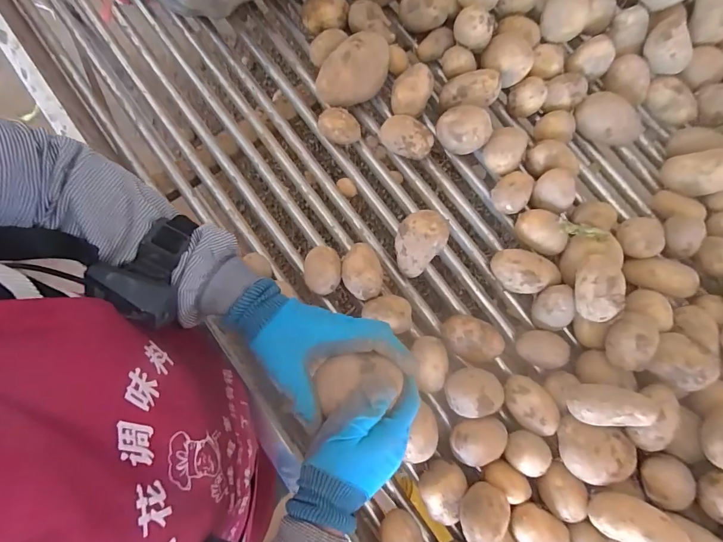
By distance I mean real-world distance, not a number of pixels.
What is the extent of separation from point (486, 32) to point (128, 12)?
0.53m

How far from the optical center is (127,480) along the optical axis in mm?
230

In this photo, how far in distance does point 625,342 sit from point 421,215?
27.5 centimetres

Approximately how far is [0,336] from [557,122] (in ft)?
2.02

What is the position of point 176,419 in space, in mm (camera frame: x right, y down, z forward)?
(-136, 109, 296)

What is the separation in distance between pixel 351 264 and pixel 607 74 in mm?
467

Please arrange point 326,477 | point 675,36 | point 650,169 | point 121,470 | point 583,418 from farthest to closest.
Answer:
point 650,169 → point 675,36 → point 583,418 → point 326,477 → point 121,470

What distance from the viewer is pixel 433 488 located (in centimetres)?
46.2

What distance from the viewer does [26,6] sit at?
642 mm

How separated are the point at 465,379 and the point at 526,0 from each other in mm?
525

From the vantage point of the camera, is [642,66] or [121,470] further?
[642,66]

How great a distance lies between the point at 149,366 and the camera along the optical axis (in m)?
0.29

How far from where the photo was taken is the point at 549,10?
56.1cm

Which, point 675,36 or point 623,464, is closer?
point 623,464

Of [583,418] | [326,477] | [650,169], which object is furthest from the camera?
[650,169]

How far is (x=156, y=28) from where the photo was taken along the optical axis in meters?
0.62

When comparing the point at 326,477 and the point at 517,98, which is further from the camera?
the point at 517,98

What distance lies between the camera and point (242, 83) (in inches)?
23.89

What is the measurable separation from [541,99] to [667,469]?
48.2 centimetres

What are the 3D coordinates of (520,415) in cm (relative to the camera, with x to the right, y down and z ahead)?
(19.1, 17.3, 48.3)

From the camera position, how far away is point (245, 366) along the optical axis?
503 mm

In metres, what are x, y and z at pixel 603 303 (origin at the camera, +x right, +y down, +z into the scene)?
(0.275, 0.037, 0.456)

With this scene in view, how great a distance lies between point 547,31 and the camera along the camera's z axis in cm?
57.0
